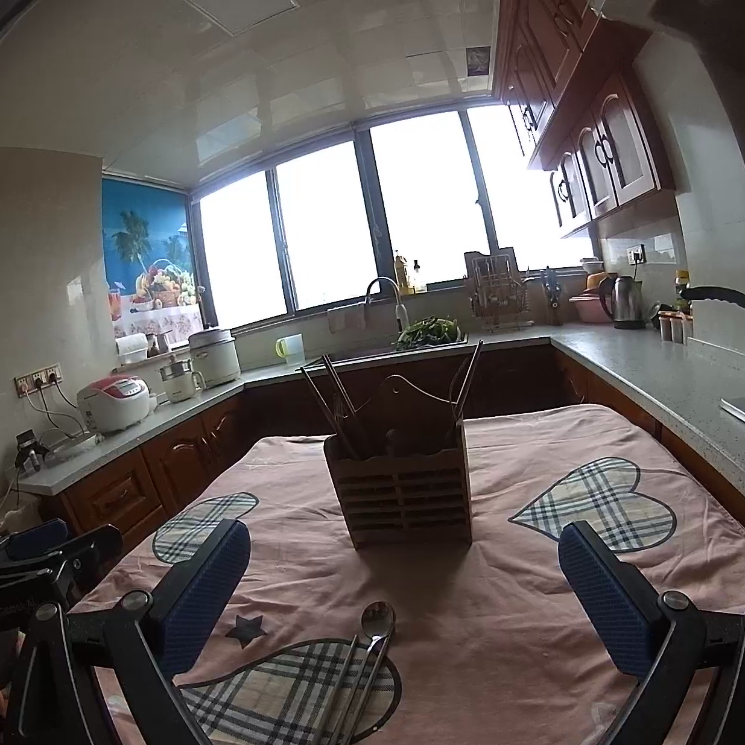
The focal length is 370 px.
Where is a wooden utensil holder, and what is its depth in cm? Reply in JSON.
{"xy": [412, 496], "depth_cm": 39.5}
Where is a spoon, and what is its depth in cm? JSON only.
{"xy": [379, 613], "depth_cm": 29.8}
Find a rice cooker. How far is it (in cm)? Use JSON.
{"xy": [211, 347], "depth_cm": 175.4}
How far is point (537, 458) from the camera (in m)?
0.559
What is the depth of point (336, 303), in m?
2.265
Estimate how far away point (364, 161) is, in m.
1.975
